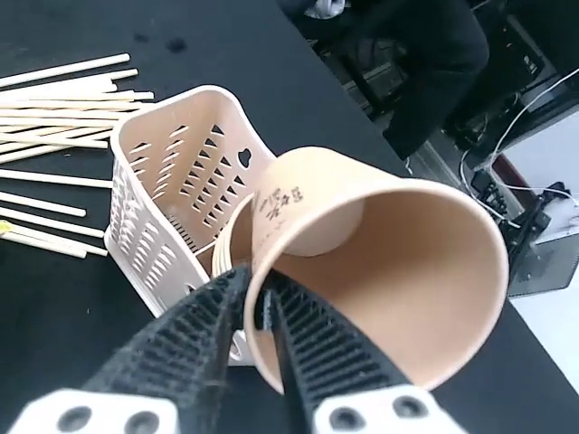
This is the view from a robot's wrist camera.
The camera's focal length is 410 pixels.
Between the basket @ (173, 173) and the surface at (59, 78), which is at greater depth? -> surface at (59, 78)
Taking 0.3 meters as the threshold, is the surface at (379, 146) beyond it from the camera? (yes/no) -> Yes
